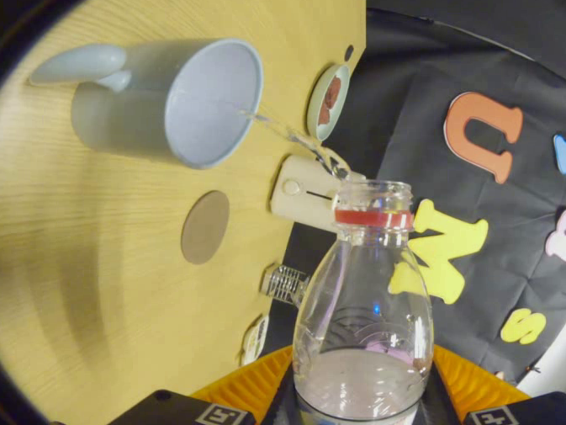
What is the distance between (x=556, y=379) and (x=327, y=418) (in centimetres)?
217.5

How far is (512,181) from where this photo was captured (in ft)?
2.339

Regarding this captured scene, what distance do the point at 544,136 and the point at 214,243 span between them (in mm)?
1155

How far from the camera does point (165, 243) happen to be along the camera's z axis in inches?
11.44

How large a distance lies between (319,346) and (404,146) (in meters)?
0.823

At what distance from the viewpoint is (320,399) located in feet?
0.287

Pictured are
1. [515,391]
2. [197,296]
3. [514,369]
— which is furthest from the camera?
[514,369]

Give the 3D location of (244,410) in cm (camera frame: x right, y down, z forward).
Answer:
(-2.1, 8.1, 7.6)

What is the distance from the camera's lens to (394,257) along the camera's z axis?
0.313 ft

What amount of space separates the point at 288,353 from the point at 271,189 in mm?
450

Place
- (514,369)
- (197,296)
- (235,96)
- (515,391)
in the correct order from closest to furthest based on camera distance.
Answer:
(515,391), (235,96), (197,296), (514,369)

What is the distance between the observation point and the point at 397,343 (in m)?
0.083

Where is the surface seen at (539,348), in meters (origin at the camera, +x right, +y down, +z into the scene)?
(1.203, 0.763, 0.737)

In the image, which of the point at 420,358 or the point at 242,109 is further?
the point at 242,109

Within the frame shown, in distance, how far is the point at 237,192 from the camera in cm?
42.6

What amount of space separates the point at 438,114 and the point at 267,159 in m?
0.629

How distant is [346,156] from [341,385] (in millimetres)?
799

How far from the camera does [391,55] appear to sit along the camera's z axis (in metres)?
0.747

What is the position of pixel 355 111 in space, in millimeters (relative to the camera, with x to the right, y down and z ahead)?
(205, -368, 794)

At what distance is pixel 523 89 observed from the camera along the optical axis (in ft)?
2.068

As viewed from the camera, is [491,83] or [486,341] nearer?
[491,83]

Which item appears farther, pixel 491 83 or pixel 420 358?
pixel 491 83

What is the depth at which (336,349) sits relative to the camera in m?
0.090
